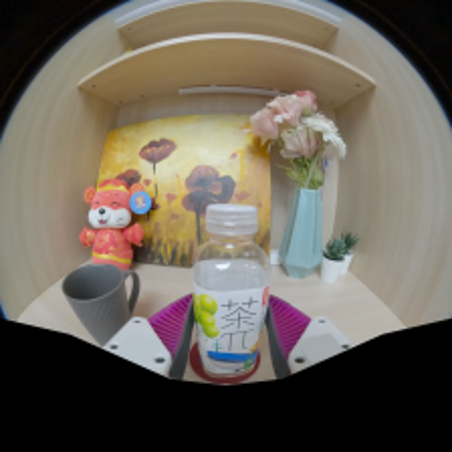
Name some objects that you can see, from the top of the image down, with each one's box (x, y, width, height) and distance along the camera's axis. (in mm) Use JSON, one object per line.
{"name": "pink flower bouquet", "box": [250, 91, 97, 99], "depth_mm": 299}
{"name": "yellow flower painting", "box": [99, 115, 171, 151], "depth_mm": 408}
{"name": "red plush toy", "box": [79, 180, 72, 90], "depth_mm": 327}
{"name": "light blue vase", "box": [278, 188, 45, 90], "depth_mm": 347}
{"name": "small potted succulent", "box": [341, 232, 18, 42], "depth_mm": 363}
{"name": "small potted succulent", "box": [321, 238, 26, 44], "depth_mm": 348}
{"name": "gray mug", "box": [63, 264, 76, 81], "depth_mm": 176}

